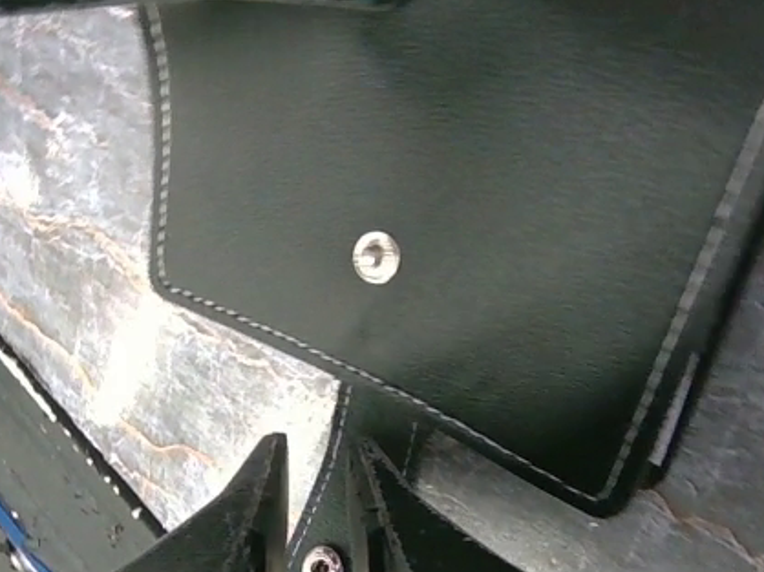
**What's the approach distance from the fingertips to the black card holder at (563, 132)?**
8 millimeters

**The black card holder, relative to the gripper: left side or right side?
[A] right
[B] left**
[A] right

